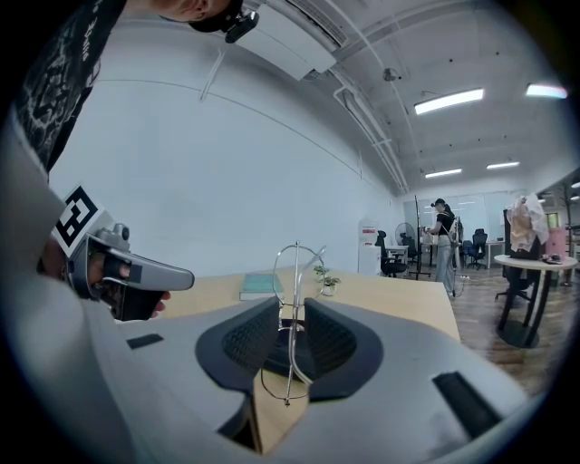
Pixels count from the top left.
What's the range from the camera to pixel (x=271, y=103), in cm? 117.4 cm
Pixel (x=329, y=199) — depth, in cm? 166.1 cm
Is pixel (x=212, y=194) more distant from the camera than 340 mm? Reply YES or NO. YES
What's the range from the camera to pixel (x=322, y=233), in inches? 59.7 in
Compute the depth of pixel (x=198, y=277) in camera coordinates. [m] 0.679 m
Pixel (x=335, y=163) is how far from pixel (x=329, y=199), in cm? 65.6 cm
